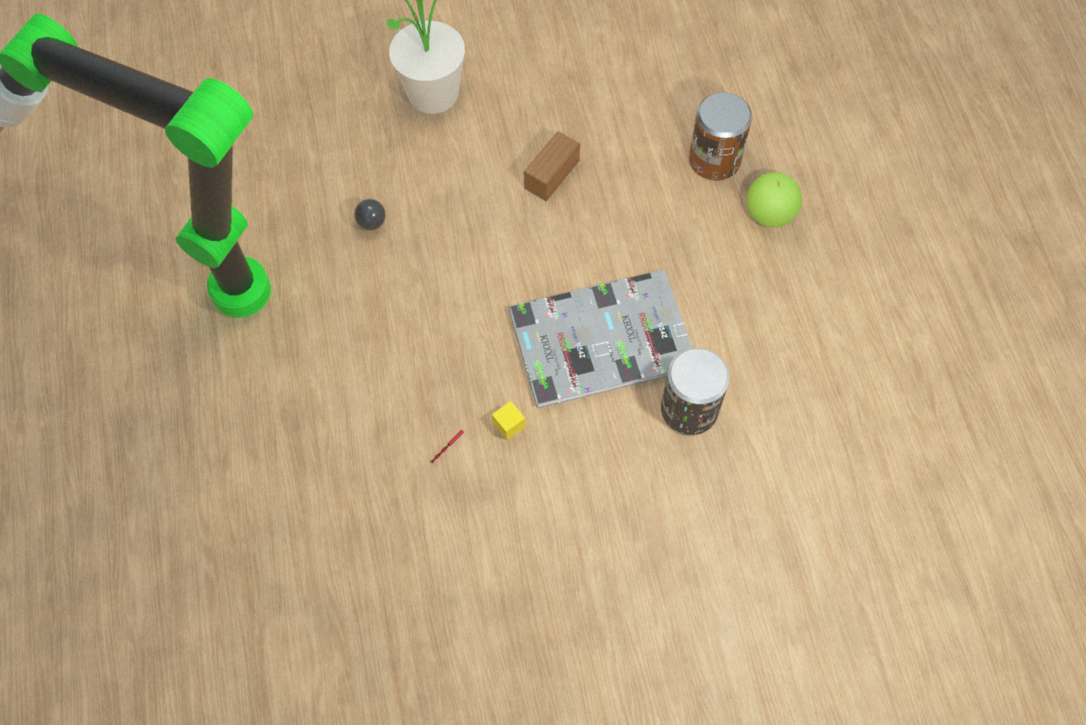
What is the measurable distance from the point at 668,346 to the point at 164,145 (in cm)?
77.7

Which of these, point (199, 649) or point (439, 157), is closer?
point (199, 649)

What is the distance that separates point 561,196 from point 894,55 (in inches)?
21.71

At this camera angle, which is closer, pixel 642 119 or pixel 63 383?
pixel 63 383

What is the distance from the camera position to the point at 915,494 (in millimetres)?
1474

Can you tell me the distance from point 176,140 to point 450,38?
22.72 inches

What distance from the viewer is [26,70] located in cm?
134.2

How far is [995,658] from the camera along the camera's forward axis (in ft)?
4.555

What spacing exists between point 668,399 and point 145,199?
2.583ft

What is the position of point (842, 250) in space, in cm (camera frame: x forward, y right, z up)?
(162.2, 40.7, 15.3)

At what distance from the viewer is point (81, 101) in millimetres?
1737

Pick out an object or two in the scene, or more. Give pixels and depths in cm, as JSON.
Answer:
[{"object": "block", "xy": [551, 165], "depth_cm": 163.1}, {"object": "book", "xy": [599, 337], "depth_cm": 155.4}]

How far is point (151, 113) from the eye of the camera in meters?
1.218

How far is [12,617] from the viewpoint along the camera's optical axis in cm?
141.7

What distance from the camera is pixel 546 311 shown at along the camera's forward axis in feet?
5.153

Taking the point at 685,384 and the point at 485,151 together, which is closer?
the point at 685,384

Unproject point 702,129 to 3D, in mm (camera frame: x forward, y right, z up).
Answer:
(1584, 212, 310)

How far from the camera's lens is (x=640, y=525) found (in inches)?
57.48
